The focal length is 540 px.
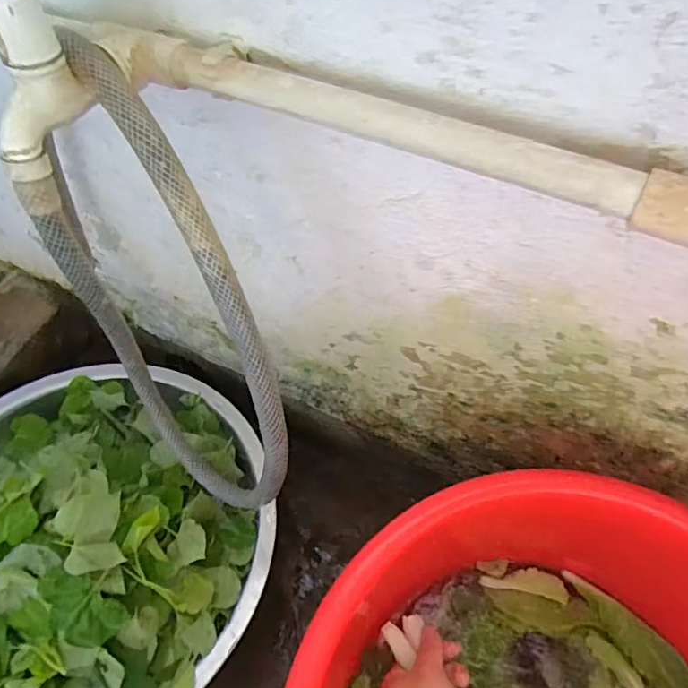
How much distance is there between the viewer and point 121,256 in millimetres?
612

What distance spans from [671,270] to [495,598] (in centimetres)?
31.2

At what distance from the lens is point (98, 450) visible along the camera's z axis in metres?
0.657

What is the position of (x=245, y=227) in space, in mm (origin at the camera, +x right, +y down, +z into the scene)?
(-82, -96, 457)

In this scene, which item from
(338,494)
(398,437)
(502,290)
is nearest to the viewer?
(502,290)

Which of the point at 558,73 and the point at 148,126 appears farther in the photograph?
the point at 148,126

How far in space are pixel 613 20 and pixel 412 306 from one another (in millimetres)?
232

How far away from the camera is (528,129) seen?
0.860 ft

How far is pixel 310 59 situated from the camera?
29.5cm

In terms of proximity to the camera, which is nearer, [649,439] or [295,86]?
[295,86]

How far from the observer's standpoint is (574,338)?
0.356 metres

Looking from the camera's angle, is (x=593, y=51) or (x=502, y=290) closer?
(x=593, y=51)

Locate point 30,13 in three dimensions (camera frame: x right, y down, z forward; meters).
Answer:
(-0.145, -0.152, 0.259)

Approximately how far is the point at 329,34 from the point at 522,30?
98 mm

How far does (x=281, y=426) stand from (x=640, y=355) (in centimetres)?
23.8

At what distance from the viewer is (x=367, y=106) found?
27.0 cm

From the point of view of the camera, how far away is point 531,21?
8.96 inches

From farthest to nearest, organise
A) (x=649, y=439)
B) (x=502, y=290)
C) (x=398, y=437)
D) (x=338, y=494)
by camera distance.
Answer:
(x=338, y=494) > (x=398, y=437) > (x=649, y=439) > (x=502, y=290)

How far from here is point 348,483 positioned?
77.8 centimetres

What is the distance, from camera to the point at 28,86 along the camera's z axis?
27.0 cm

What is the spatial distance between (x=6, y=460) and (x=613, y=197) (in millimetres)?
715

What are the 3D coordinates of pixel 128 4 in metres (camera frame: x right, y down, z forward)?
(-0.124, -0.194, 0.320)

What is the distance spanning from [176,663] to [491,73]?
1.876 feet
